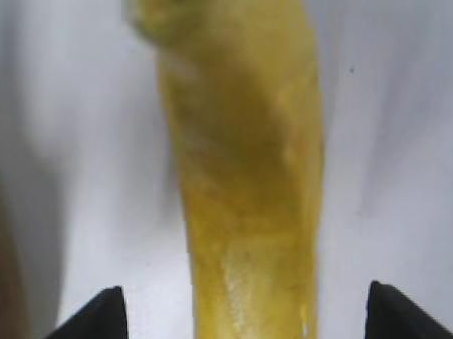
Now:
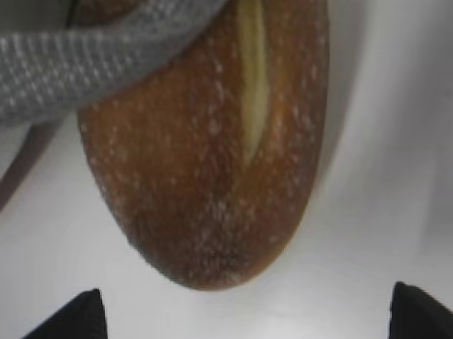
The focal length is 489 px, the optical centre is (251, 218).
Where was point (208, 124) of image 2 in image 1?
out of view
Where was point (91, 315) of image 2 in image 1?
on the gripper
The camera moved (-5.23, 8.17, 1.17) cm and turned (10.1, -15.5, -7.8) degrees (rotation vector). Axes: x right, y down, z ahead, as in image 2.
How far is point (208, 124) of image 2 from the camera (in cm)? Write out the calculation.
Same point in image 1: out of view, so can't triangulate
Depth by eye: about 11.3 cm
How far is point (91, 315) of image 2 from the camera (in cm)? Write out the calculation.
Same point in image 1: it moves with the camera, so can't triangulate
Depth by eye: about 10.7 cm
